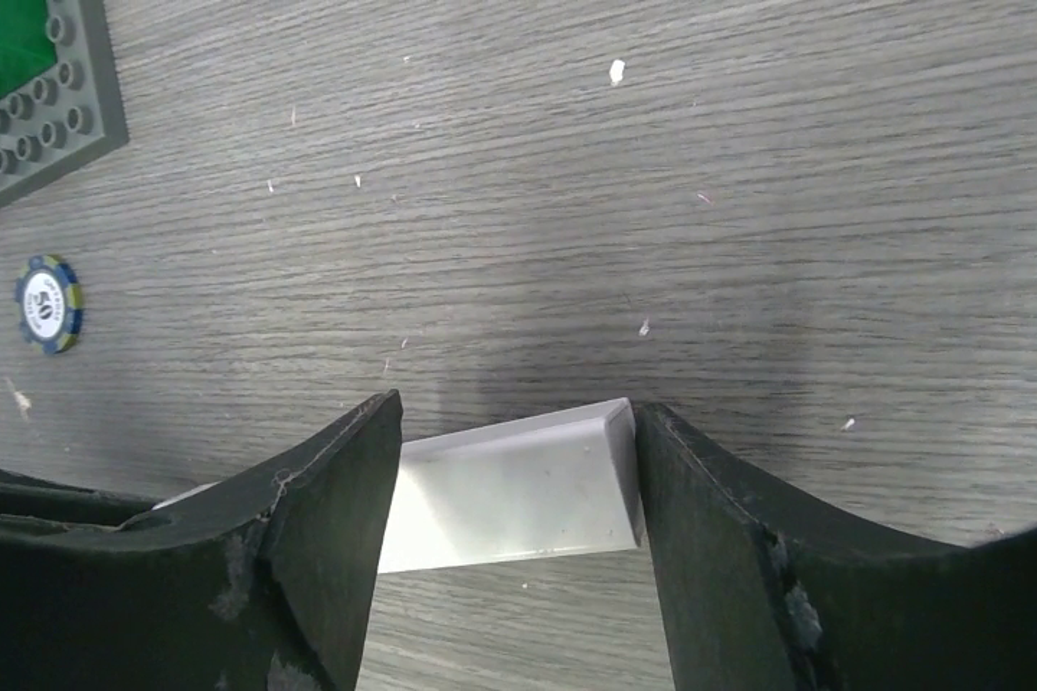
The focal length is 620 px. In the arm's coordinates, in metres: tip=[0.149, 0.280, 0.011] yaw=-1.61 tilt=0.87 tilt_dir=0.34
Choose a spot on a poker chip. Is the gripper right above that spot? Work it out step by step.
Poker chip: pixel (48, 298)
Spot straight below the gripper: (516, 417)
Offset right in the image ≈ -0.211 m
Offset up in the image ≈ 0.028 m
Image right, in the arm's axes = (cos(yaw), sin(yaw)) = (cos(-1.61), sin(-1.61)) = (-0.039, -0.999)
Image up, in the arm's axes = (-sin(yaw), cos(yaw)) = (0.999, -0.039)
Move = offset right × image right + offset up × image up = -0.211 × (-0.039, -0.999) + 0.028 × (0.999, -0.039) = (0.036, 0.210) m
New position = tip + move = (0.149, 0.280) + (0.036, 0.210) = (0.185, 0.490) m
Length of the move = √(0.036² + 0.210²) = 0.213 m
Lined up (within 0.02 m)? 0.213 ≥ 0.02, so no
